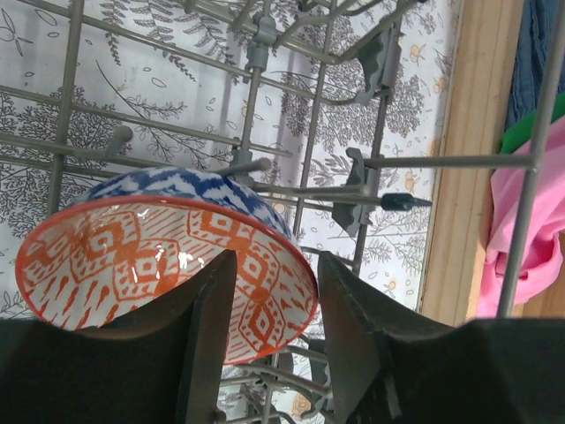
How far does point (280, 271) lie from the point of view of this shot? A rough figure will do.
Approximately 17cm
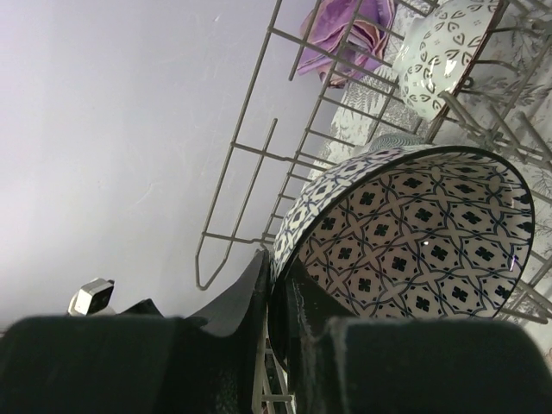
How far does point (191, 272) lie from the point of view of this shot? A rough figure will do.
Approximately 86cm
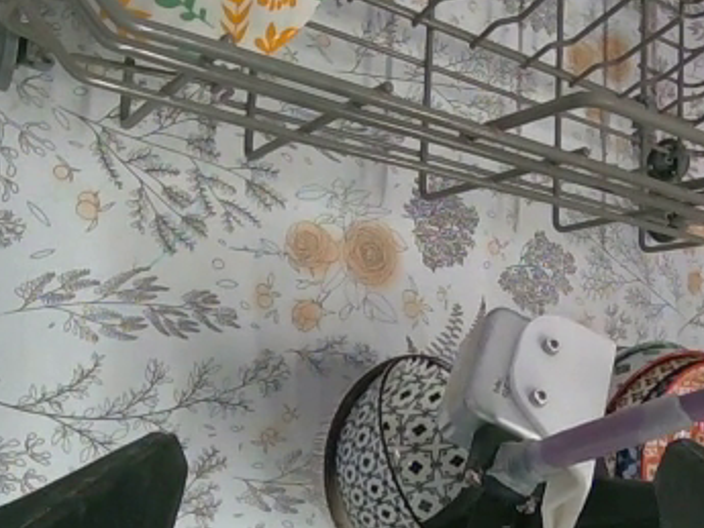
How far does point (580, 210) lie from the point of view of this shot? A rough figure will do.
Approximately 54cm
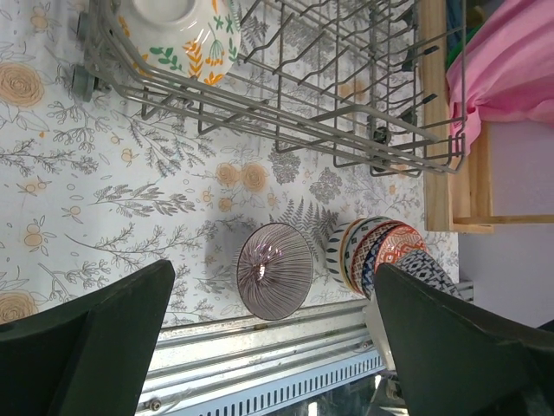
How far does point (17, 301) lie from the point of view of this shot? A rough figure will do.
Approximately 29cm
